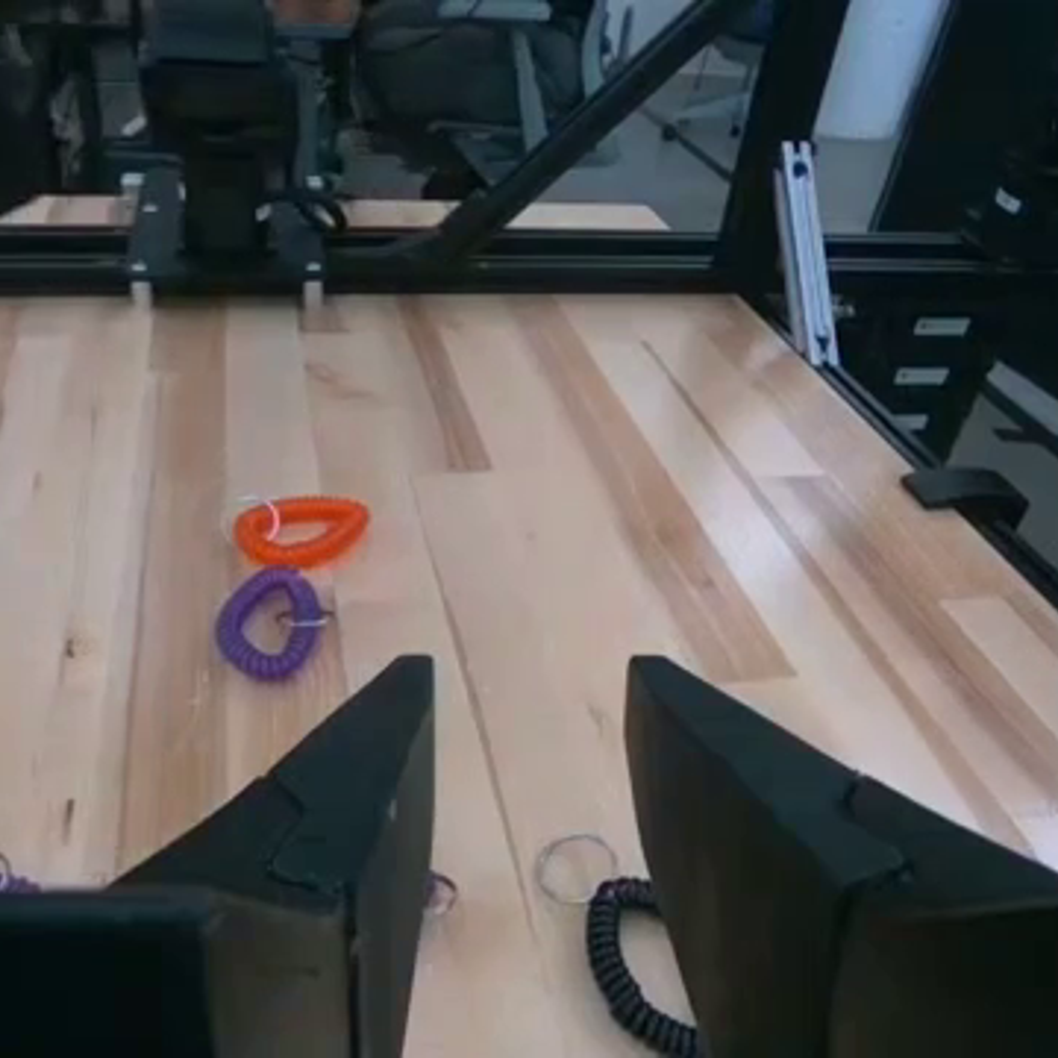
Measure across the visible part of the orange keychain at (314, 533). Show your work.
Real span: about 5.7 cm
Opposite edges: (233, 533), (362, 533)
Span in pixels = 362 - 233 = 129 px
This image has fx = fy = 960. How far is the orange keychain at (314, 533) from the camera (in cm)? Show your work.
Depth = focal length * real span / span in pixels = 960 * 5.7 / 129 = 42.4 cm
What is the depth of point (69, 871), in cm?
29.1
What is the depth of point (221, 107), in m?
0.55
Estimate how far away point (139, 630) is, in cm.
37.6
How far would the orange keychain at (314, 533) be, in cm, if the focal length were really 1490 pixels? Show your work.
Depth = focal length * real span / span in pixels = 1490 * 5.7 / 129 = 65.8 cm
